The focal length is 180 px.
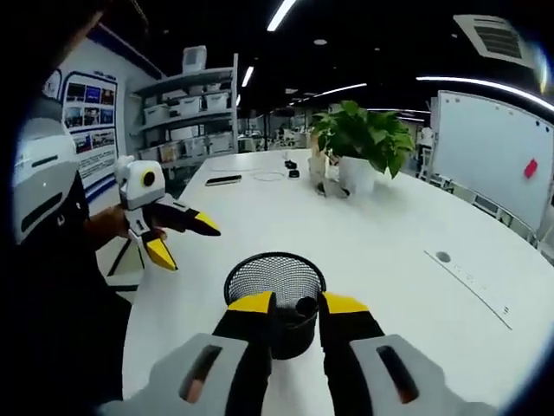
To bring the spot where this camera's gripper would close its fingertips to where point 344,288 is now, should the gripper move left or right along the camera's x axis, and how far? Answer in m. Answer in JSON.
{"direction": "right", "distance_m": 0.077}

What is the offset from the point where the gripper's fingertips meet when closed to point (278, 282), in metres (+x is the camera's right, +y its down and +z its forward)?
(-0.024, 0.027, 0.066)

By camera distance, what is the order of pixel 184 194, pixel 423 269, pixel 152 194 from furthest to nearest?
pixel 184 194
pixel 423 269
pixel 152 194

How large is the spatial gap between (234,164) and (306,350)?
1.193 meters

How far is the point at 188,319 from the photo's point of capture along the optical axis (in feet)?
0.648

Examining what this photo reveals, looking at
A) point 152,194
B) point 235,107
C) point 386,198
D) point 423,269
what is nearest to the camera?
point 152,194

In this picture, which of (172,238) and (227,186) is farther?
(227,186)

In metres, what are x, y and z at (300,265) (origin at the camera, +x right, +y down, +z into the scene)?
(0.012, 0.058, 0.184)

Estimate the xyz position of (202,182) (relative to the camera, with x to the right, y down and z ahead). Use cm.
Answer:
(-42.9, -13.4, 81.7)

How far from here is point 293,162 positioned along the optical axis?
3.508 feet

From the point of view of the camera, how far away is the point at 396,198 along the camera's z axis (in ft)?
1.976

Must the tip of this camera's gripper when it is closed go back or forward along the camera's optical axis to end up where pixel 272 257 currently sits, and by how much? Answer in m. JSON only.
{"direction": "forward", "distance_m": 0.062}

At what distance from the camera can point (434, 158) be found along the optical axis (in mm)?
928

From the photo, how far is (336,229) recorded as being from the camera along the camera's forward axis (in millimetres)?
427

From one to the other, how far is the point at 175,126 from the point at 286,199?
282.6 cm

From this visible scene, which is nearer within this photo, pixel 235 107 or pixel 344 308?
pixel 344 308

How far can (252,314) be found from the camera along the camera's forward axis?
0.076 m

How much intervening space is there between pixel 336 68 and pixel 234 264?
512.5cm

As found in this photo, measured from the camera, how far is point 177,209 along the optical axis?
25.2 cm

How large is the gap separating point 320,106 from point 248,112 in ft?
7.621

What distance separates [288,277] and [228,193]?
21.22 inches

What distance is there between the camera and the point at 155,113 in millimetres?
1743

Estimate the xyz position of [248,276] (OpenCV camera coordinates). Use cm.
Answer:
(-4.3, 6.9, 17.6)

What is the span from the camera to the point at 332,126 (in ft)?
1.871

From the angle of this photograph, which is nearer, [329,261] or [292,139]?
[329,261]

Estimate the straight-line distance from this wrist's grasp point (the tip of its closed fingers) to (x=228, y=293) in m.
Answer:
0.068

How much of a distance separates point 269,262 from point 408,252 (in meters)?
0.311
